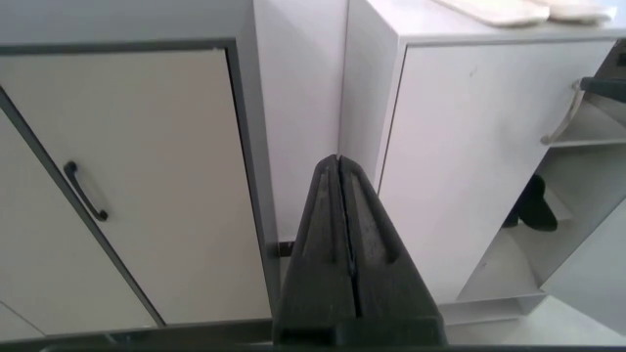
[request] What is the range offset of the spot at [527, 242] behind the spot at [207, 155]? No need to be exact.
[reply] Along the optical axis, the spot at [527, 242] is offset behind the spot at [207, 155] by 37 cm.
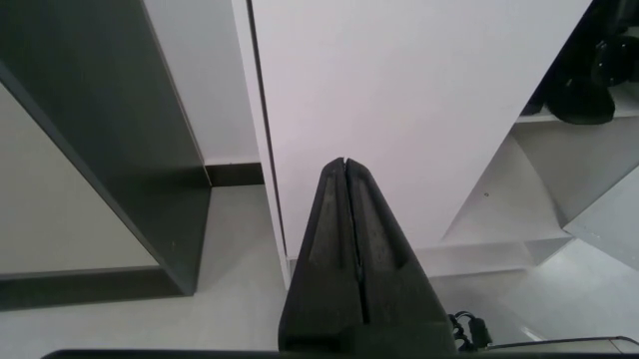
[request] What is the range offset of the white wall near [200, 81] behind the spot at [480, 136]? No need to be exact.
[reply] Along the optical axis, the white wall near [200, 81] is offset behind the spot at [480, 136] by 17 cm.
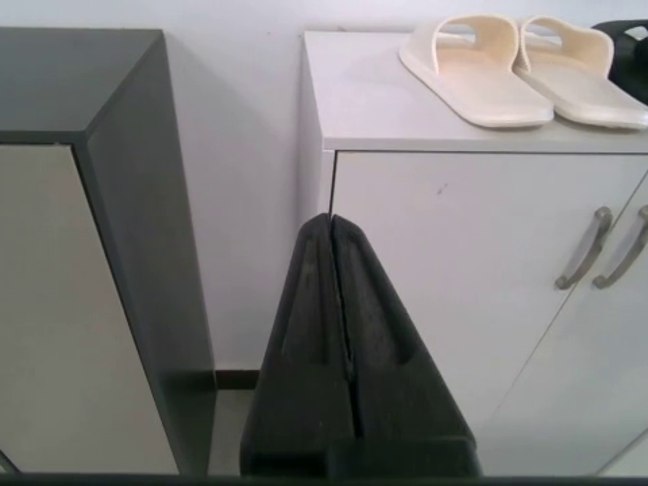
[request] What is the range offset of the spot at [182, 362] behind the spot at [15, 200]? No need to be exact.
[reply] Along the optical axis, the spot at [182, 362] is offset behind the spot at [15, 200] by 28 cm.
